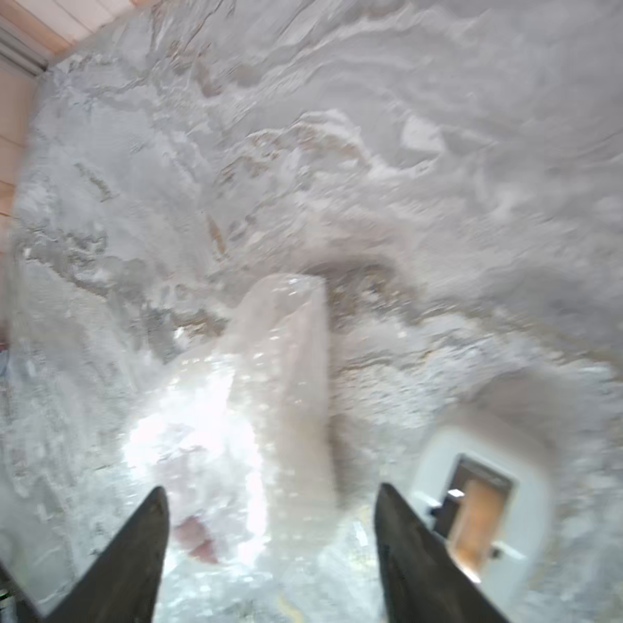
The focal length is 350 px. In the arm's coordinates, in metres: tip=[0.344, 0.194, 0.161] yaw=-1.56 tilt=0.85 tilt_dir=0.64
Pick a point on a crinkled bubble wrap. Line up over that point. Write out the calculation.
Crinkled bubble wrap: pixel (227, 433)
Where the gripper would land: (411, 434)
Gap right in the image ≈ -0.065 m
Gap up in the image ≈ 0.007 m
Image right, in the arm's axes = (cos(yaw), sin(yaw)) = (cos(-1.56), sin(-1.56)) = (0.011, -1.000)
Image up, in the arm's axes = (-sin(yaw), cos(yaw)) = (1.000, 0.011)
Move = gap right · image right + gap up · image up = -0.065 · (0.011, -1.000) + 0.007 · (1.000, 0.011) = (0.006, 0.065) m
Goal = tip + move = (0.344, 0.194) + (0.006, 0.065) = (0.350, 0.259) m
Length of the move = √(0.006² + 0.065²) = 0.065 m
Lined up before moving (within 0.02 m)? 0.065 ≥ 0.02, so no
